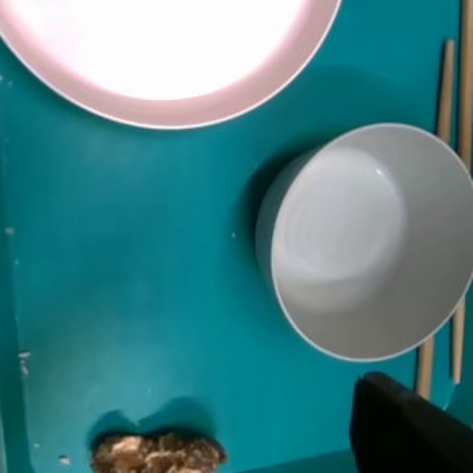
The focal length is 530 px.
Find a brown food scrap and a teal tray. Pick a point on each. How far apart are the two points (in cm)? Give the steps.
Brown food scrap: at (168, 462), depth ≈ 27.5 cm
Teal tray: at (124, 293), depth ≈ 27.9 cm
Difference across the image ≈ 9.2 cm
Depth difference = 27.9 - 27.5 = 0.4 cm
Straight-line distance = sqrt(difference across the image^2 + depth difference^2) = sqrt(9.2^2 + 0.4^2) = 9.2 cm
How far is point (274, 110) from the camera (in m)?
0.28
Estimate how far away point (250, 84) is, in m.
0.27
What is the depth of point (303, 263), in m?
0.30
